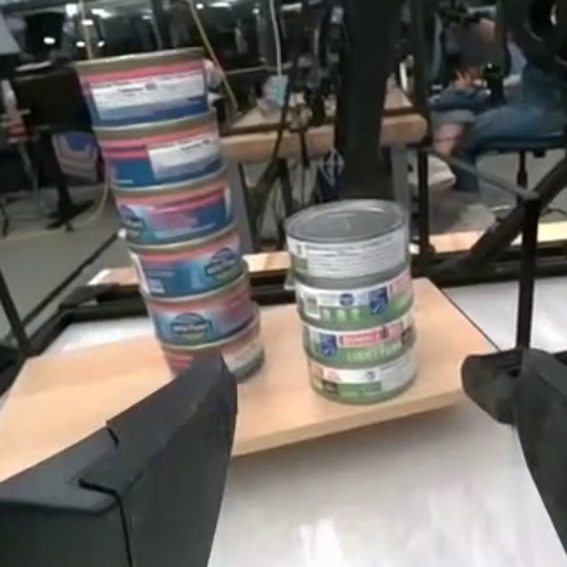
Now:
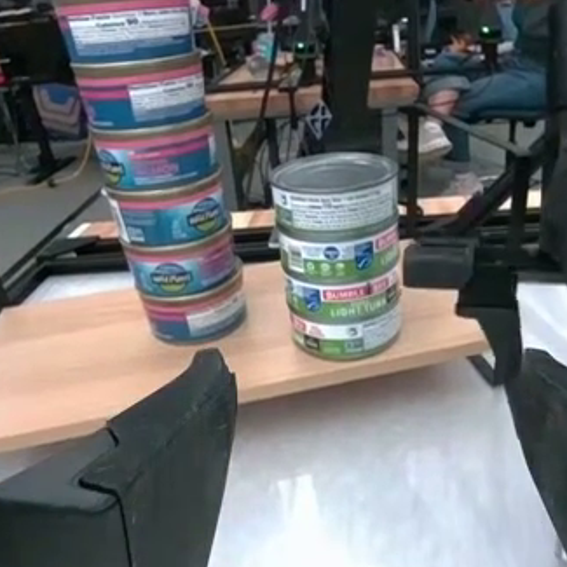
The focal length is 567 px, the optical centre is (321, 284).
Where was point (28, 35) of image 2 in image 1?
[48, 87]
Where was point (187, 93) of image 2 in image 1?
[203, 149]
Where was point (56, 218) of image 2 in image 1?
[74, 262]
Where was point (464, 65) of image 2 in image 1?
[471, 100]
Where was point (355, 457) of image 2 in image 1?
[376, 502]
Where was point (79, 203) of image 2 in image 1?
[96, 246]
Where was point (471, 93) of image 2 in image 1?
[478, 126]
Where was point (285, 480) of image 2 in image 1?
[307, 525]
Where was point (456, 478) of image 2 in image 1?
[478, 522]
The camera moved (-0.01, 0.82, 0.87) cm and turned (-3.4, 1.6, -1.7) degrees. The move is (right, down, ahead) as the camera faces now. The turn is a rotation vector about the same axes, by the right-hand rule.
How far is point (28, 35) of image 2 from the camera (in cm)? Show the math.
In image 1: (48, 87)
Lens distortion: small
Without the rotation = (48, 87) rotated by (3.4, -1.6, 1.7) degrees = (28, 37)
Shift in y = 37 − 35 = 2 px, too small to triangulate
Estimated depth ≈ 336.7 cm
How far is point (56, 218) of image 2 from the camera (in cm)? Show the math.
In image 1: (74, 262)
Lens distortion: small
Without the rotation = (74, 262) rotated by (3.4, -1.6, 1.7) degrees = (55, 220)
Shift in y = 220 − 218 = 2 px, too small to triangulate
Estimated depth ≈ 313.9 cm
